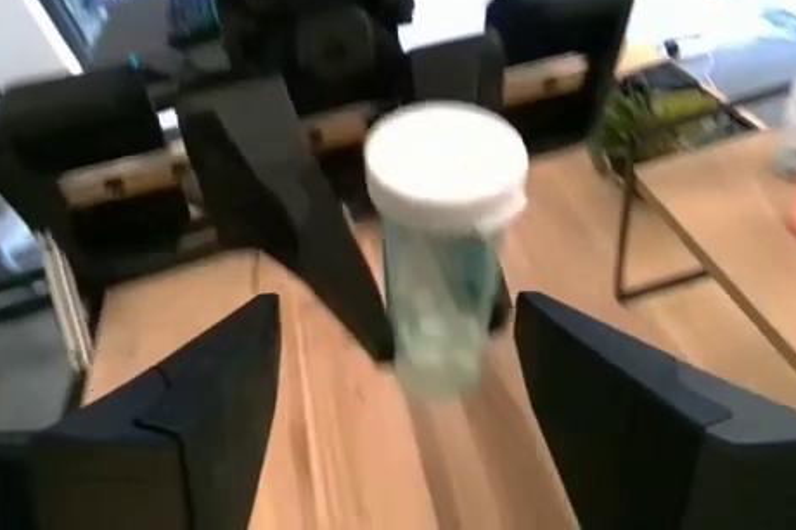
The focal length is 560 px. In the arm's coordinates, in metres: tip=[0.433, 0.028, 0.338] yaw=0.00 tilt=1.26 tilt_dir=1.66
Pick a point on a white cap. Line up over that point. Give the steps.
White cap: at (443, 148)
Going straight down, the gripper lands at: (409, 316)
Error right in the picture: about 0.013 m
Error up in the picture: about 0.003 m
Picture right, in the arm's axes = (cos(yaw), sin(yaw)) = (cos(0.00), sin(0.00)) = (1.000, 0.000)
Picture up, in the arm's axes = (-sin(yaw), cos(yaw)) = (0.000, 1.000)
Move = error right * picture right + error up * picture up = 0.013 * (1.000, 0.000) + 0.003 * (0.000, 1.000) = (0.013, 0.003) m
New position = tip + move = (0.433, 0.028) + (0.013, 0.003) = (0.446, 0.031) m
Distance to move = sqrt(0.013^2 + 0.003^2) = 0.013 m
Lined up before the move (within 0.02 m)? 0.013 < 0.02, so yes
